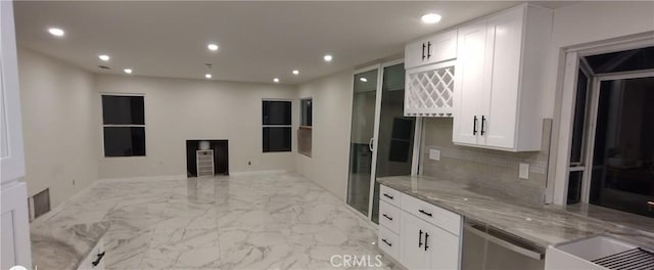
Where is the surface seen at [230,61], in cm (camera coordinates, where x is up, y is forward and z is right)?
(108, 457, -142)

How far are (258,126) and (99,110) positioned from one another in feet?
10.6

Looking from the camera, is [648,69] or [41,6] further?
[41,6]

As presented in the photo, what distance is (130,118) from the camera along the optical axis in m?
6.63

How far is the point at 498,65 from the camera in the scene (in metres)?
2.30

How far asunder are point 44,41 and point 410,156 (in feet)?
14.2

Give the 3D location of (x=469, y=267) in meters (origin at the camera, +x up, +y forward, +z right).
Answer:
(-0.96, 2.25, 1.03)

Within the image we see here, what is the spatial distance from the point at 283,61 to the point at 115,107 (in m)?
4.35

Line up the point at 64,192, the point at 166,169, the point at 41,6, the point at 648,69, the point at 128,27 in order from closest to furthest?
the point at 648,69, the point at 41,6, the point at 128,27, the point at 64,192, the point at 166,169

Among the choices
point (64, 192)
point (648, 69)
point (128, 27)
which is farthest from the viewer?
point (64, 192)

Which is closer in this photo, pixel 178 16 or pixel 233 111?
pixel 178 16

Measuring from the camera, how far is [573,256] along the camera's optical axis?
1.53 m

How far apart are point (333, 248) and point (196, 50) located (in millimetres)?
2874

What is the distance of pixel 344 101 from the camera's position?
5293 mm

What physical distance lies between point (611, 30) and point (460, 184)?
1.62 metres

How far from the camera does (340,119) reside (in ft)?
17.9

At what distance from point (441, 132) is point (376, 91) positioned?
4.30ft

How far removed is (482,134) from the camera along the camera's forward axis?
244cm

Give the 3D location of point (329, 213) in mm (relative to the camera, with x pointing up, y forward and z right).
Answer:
(-1205, 4781, 39)

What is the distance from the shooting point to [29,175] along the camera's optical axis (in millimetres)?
3818

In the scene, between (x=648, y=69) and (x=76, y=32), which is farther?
(x=76, y=32)

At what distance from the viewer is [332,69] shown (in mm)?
5191

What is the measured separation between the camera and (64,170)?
4836mm
